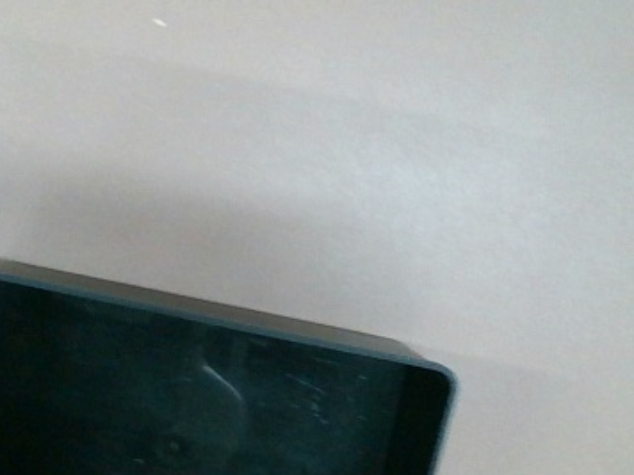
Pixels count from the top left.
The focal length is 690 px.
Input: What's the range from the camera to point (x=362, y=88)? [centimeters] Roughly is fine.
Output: about 48 cm
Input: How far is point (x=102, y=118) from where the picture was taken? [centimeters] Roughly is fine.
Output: about 47 cm
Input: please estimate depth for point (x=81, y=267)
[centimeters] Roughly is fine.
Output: about 48 cm
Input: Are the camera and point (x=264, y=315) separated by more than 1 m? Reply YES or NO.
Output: NO
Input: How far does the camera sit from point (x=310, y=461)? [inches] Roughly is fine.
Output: about 18 in
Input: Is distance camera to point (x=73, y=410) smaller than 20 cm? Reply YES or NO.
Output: NO
